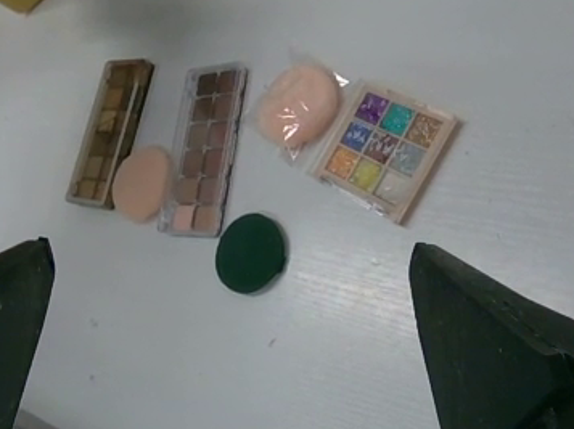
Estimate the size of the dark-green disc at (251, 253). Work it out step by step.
Real size: about 5.4 cm
Opposite edges: (251, 212), (251, 294)
Size in the image = 294 - 212 = 82 px
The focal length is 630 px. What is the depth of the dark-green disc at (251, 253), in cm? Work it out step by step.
Depth = focal length * real size / size in the image = 630 * 5.4 / 82 = 41.5 cm
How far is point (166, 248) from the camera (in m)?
0.462
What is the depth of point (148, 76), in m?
0.528
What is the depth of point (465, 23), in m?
0.377
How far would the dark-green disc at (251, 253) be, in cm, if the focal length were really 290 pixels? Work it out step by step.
Depth = focal length * real size / size in the image = 290 * 5.4 / 82 = 19.1 cm
